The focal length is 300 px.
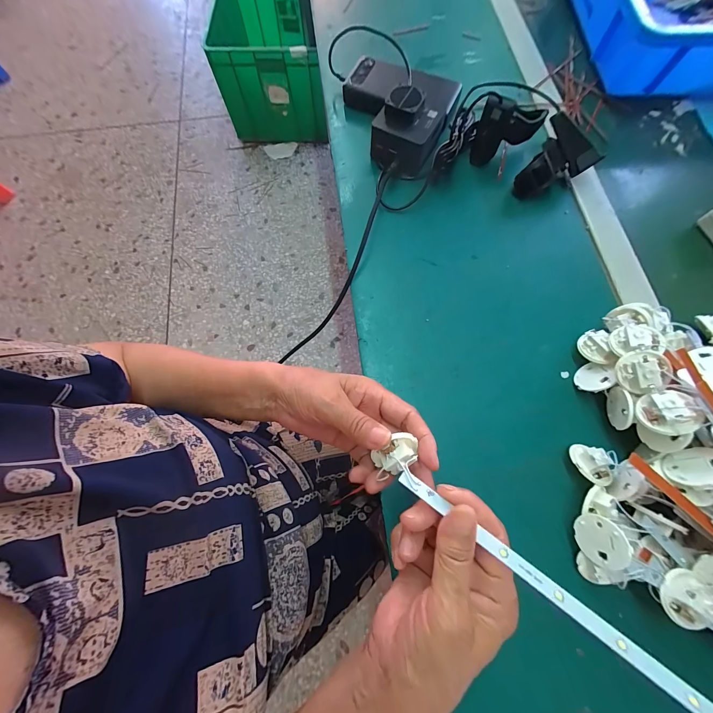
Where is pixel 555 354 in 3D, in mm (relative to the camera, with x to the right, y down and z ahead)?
(214, -3, 323)

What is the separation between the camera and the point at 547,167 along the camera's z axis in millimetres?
355

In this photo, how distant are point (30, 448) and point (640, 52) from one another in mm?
718

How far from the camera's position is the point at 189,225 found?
1278 mm

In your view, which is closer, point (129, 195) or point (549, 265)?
point (549, 265)

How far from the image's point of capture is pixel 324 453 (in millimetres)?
475

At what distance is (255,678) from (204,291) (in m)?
1.233

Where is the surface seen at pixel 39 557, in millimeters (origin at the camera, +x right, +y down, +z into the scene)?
(-159, 101, 150)

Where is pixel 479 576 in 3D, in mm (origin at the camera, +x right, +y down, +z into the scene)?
(76, 136, 185)

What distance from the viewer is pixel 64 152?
4.624 feet

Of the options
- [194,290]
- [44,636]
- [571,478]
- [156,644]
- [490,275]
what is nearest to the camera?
[44,636]

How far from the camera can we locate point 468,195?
386 millimetres

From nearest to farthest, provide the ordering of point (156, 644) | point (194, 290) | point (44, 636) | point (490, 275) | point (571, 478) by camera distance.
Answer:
point (44, 636) < point (156, 644) < point (571, 478) < point (490, 275) < point (194, 290)

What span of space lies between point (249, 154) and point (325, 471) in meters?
1.576

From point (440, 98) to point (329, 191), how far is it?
3.560 ft

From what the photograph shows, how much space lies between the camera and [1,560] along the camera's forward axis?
0.456ft

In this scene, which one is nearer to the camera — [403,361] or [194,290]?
[403,361]

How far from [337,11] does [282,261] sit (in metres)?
0.826

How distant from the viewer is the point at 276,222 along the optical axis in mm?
1311

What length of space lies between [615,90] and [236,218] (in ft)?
4.229

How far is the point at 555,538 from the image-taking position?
267 millimetres

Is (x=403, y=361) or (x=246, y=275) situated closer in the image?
(x=403, y=361)

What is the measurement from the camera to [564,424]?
298 mm
